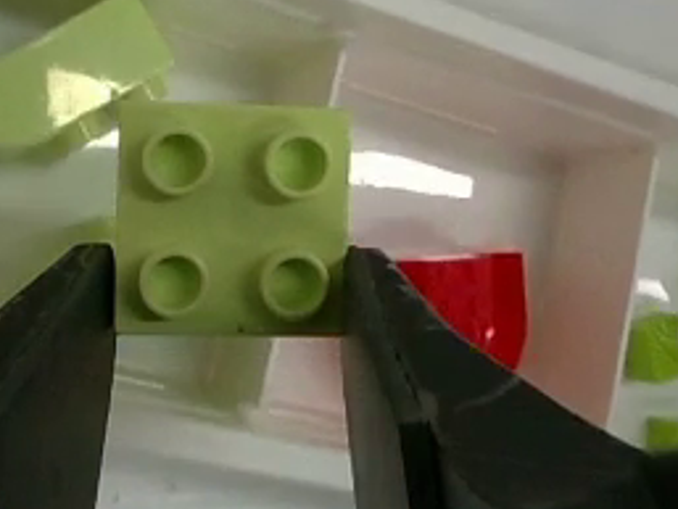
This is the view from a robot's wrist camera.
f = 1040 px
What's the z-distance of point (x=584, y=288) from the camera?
It's 26.5 cm away.
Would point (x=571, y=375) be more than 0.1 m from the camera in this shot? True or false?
True.
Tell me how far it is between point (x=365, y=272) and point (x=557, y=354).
Estimated: 14.7 cm.
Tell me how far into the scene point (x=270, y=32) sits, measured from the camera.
Maybe 22.0 cm.
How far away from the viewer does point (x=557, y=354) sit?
Roughly 26.9 cm from the viewpoint.
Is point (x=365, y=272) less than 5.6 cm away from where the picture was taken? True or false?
False.
